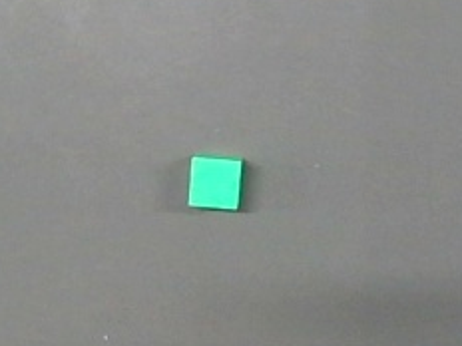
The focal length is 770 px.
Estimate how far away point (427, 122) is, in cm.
57.3
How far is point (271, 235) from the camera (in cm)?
59.1
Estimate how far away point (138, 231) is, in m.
0.591
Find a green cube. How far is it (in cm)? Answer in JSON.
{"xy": [216, 173], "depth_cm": 55.0}
